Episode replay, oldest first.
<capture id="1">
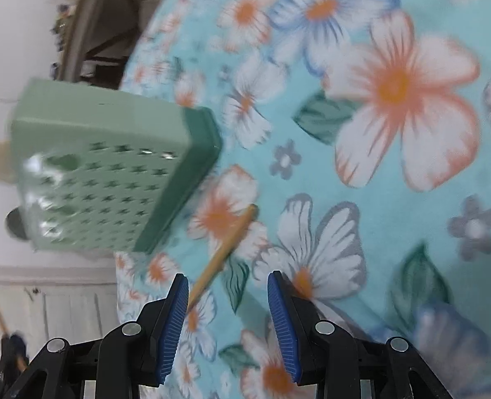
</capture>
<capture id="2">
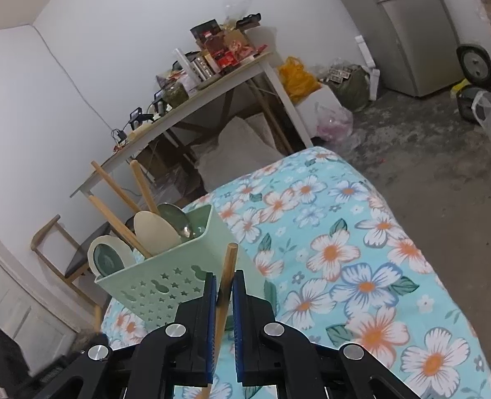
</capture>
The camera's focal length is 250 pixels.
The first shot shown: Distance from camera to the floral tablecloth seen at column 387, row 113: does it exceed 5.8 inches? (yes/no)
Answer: No
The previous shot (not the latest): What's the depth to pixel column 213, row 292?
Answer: Maybe 6.0 inches.
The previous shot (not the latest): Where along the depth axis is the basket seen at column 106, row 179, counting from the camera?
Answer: Somewhere near 6.2 inches.
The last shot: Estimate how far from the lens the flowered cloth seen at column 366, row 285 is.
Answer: About 8.8 inches from the camera.
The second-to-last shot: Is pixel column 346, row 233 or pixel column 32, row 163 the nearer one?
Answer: Pixel column 346, row 233 is in front.
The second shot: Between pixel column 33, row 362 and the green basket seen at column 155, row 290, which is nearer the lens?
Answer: The green basket seen at column 155, row 290 is the nearer one.
